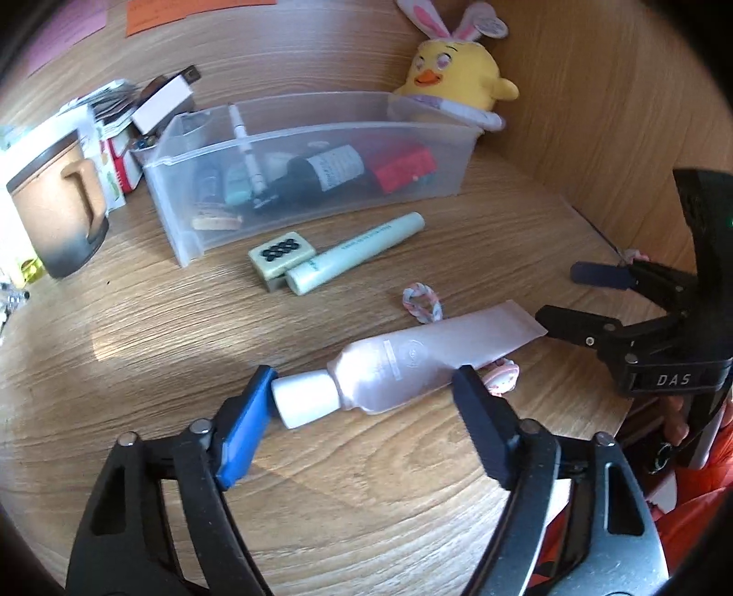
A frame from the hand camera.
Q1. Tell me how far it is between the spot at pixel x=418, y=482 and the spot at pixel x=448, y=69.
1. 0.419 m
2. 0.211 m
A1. 1.

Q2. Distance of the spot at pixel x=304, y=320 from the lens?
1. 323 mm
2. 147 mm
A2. 2.

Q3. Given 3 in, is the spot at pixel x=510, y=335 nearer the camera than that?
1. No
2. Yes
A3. 1.

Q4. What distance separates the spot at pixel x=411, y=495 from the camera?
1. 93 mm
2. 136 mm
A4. 1.

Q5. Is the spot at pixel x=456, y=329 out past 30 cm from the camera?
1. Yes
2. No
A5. 2.

